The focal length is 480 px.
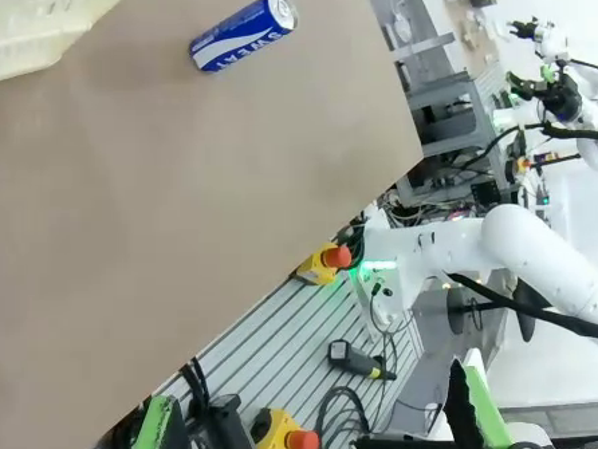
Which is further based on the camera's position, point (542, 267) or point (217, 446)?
point (542, 267)

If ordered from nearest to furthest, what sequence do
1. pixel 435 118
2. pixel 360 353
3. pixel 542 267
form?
pixel 542 267
pixel 360 353
pixel 435 118

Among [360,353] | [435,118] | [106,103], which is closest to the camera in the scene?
[106,103]

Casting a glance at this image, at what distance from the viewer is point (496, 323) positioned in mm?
3993

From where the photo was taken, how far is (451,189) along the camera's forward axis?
9.763 feet

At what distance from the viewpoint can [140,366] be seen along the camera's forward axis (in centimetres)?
45.0

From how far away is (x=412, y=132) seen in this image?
1.094 meters

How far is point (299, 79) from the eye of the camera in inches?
29.75

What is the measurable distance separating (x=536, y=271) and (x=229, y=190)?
56.3cm

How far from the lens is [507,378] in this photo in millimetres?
3667

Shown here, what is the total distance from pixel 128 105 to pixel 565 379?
3.786 m

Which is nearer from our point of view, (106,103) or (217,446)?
(106,103)

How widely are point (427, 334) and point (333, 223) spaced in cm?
277.9

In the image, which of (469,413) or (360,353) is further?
(360,353)

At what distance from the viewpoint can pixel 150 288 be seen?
478 millimetres

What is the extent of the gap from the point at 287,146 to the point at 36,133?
0.377m

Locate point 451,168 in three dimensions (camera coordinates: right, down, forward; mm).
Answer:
(972, -372, 2997)

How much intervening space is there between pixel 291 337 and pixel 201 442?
271mm

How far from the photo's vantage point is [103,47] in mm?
473

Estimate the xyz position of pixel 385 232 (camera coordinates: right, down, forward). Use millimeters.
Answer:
(191, 16, 1057)

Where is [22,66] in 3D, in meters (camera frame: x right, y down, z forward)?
(-0.245, -0.149, 0.374)

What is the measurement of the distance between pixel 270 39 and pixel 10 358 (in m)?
0.427

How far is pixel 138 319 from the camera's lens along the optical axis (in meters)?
0.460
